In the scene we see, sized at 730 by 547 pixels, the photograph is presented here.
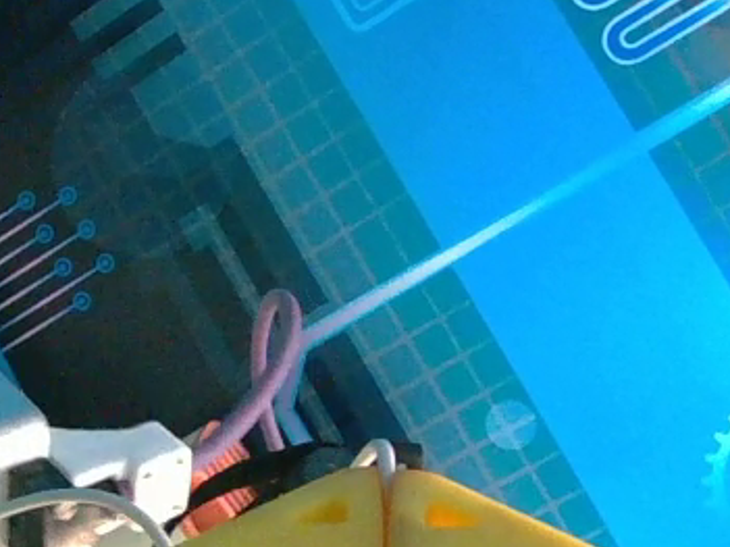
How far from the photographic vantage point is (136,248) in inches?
29.64

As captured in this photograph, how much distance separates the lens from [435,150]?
69.6cm

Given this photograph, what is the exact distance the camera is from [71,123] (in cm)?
75.5

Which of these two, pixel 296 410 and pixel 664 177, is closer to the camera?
pixel 664 177

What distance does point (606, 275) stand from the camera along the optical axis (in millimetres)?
680

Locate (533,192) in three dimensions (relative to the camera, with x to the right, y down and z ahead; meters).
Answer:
(0.143, -0.069, 0.684)

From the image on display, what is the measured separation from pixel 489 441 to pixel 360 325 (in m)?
0.15

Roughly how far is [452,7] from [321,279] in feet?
0.86

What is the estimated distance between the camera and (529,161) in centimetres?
68.2

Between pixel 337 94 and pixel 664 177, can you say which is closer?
pixel 664 177

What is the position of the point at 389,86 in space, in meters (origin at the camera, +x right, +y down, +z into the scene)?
(0.022, -0.163, 0.698)

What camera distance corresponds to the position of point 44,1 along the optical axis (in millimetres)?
748

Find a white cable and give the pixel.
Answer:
[377,454]

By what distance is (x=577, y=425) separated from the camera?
0.70 metres

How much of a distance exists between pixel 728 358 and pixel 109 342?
0.55 m

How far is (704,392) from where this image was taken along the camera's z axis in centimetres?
67.5

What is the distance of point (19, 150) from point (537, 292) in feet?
1.64
